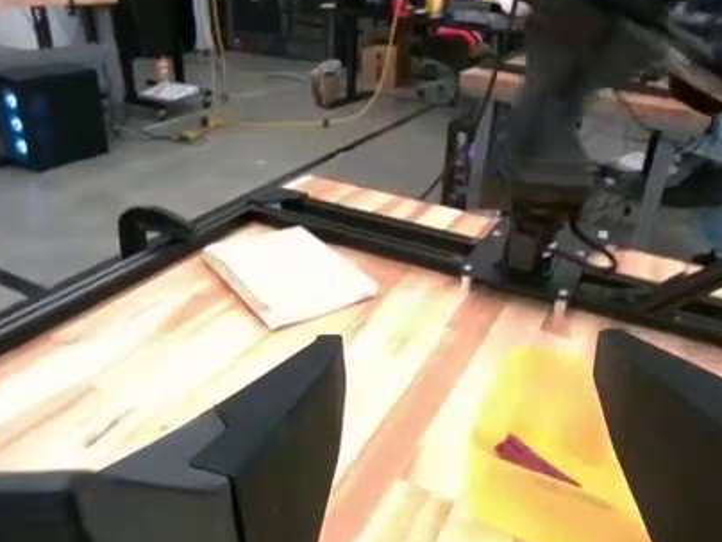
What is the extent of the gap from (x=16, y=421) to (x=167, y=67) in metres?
4.300

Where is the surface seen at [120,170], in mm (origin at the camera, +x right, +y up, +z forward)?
(-1326, 559, 3338)

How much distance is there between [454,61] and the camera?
4.341 metres

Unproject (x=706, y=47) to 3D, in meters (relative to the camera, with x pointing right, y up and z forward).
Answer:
(0.163, 0.106, 0.255)

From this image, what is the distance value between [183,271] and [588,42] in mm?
519

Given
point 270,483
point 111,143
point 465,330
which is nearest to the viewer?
point 270,483

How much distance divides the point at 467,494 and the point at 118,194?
297.6 cm

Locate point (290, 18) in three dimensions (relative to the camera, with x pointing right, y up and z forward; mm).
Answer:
(-653, 2368, 5454)

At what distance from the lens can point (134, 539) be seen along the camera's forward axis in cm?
4.3

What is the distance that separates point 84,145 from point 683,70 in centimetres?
364.8

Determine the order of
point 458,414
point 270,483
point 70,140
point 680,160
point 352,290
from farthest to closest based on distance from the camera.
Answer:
1. point 70,140
2. point 680,160
3. point 352,290
4. point 458,414
5. point 270,483

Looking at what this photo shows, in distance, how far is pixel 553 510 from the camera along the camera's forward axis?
0.347 metres

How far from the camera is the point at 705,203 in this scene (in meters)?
2.097

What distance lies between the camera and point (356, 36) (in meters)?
4.641

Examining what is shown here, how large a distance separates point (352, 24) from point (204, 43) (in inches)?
60.25

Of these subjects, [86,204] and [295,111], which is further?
[295,111]

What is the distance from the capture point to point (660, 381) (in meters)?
0.079

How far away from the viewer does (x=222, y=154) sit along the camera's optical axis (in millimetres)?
3613

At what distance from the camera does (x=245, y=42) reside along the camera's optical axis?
5.654 m

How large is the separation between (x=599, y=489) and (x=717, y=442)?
1.275 ft

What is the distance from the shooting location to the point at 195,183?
3.184m

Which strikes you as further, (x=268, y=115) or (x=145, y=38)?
(x=268, y=115)

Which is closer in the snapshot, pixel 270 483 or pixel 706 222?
pixel 270 483
